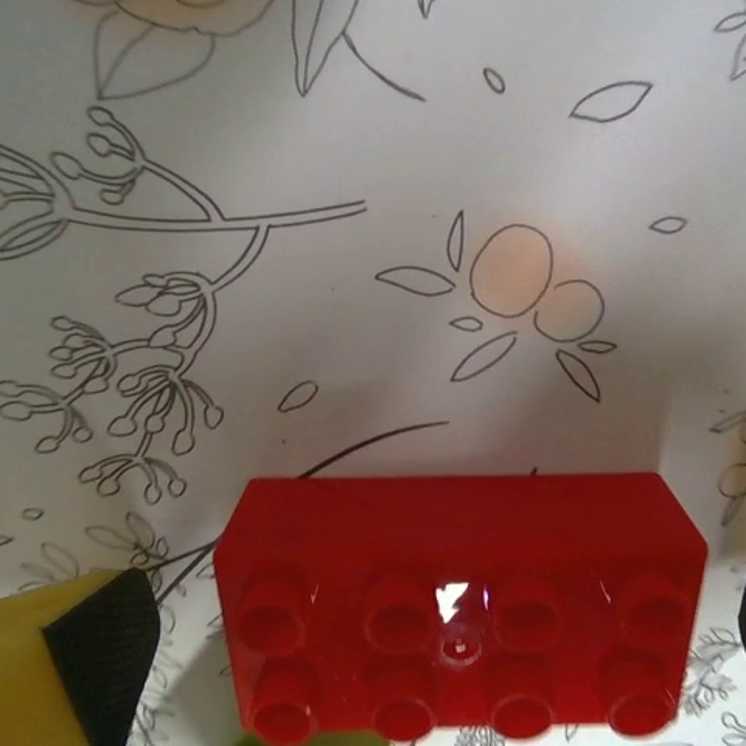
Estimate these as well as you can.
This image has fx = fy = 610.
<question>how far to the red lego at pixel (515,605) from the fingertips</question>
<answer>20 mm</answer>
